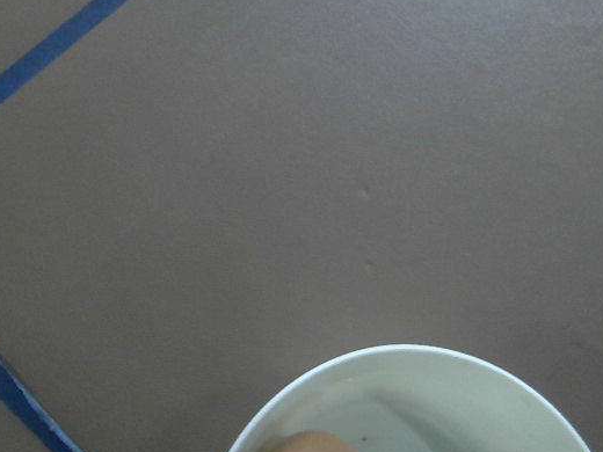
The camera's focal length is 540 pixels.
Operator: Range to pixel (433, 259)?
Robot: roughly 21.5 centimetres
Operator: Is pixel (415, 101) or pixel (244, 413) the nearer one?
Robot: pixel (244, 413)
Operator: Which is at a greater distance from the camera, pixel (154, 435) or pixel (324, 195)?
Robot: pixel (324, 195)
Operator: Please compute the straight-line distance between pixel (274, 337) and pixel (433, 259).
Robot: roughly 7.0 centimetres
